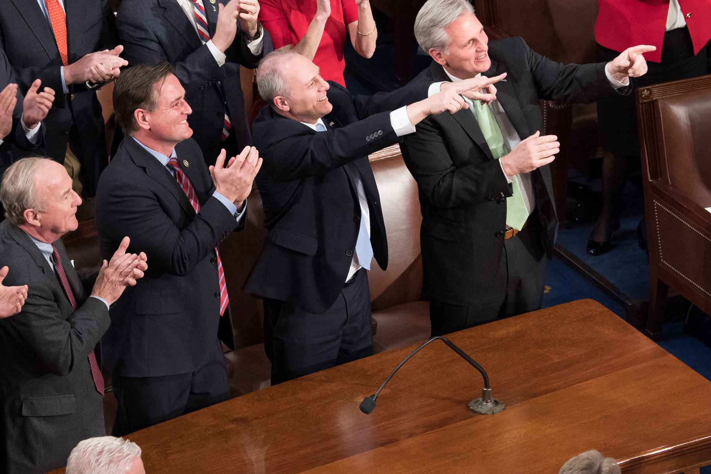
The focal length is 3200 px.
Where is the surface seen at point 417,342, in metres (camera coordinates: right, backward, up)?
(0.19, -9.99, -0.33)

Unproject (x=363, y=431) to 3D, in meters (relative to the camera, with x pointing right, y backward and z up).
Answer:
(0.02, -8.32, -0.51)

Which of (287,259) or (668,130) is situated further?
(668,130)

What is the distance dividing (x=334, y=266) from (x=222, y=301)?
1.26 feet

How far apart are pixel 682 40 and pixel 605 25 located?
0.30 meters

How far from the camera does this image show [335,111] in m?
9.52

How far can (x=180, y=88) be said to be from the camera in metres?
8.33

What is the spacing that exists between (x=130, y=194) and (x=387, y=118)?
2.46 ft

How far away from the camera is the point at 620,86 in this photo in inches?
369

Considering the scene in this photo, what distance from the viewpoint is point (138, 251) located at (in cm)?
837

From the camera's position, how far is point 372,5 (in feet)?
47.0

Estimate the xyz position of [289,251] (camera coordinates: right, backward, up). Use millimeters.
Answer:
(-180, -8788, -39)

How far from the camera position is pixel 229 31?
32.3ft

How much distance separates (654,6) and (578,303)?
2.25m

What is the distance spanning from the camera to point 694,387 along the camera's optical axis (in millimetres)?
8558

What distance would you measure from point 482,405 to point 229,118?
2021 millimetres

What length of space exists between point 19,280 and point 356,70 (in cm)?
651

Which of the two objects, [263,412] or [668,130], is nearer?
[263,412]

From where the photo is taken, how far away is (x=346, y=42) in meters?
13.9

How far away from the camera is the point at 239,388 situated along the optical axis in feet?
32.2
